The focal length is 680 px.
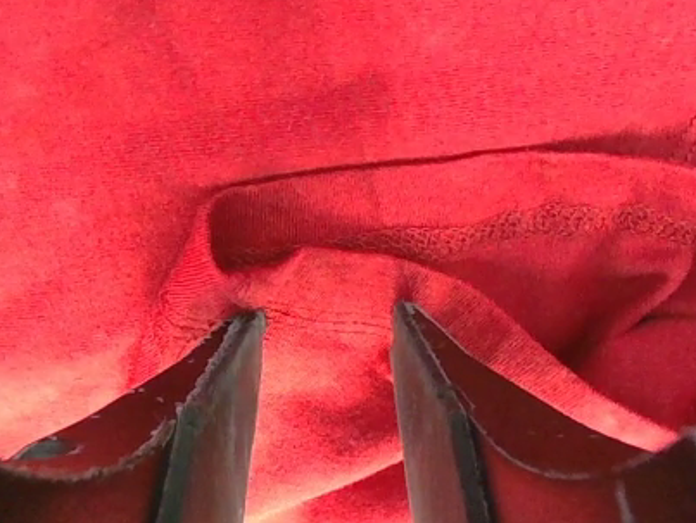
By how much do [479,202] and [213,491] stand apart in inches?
3.07

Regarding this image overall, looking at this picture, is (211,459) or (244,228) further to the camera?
(244,228)

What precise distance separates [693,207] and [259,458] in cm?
11.5

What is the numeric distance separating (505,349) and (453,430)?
77 mm

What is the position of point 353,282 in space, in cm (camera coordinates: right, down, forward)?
(0.1, 0.4, 14.1)

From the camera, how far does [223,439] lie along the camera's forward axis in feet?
0.35

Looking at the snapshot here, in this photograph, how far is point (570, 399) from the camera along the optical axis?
6.25 inches

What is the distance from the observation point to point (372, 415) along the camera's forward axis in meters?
0.17

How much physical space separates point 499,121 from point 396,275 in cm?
3.8

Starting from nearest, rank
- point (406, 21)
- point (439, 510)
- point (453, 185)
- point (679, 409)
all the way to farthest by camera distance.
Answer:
point (439, 510), point (406, 21), point (453, 185), point (679, 409)

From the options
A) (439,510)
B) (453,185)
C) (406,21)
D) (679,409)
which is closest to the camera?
(439,510)

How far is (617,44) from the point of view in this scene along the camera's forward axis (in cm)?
12.7

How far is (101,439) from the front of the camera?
7.6 cm

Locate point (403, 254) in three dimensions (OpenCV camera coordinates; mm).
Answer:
(11, -2, 142)

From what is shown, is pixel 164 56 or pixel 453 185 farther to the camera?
pixel 453 185

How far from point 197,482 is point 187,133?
0.06 meters

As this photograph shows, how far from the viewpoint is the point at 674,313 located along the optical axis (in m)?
0.16

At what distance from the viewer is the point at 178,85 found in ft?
0.37

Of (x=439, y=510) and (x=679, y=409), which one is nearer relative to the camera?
(x=439, y=510)

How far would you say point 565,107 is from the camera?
0.434 ft

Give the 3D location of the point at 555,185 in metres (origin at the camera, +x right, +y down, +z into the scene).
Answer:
(0.043, -0.016, 0.142)

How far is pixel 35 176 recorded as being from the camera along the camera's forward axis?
0.379 feet

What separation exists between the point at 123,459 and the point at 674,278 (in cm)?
13.4
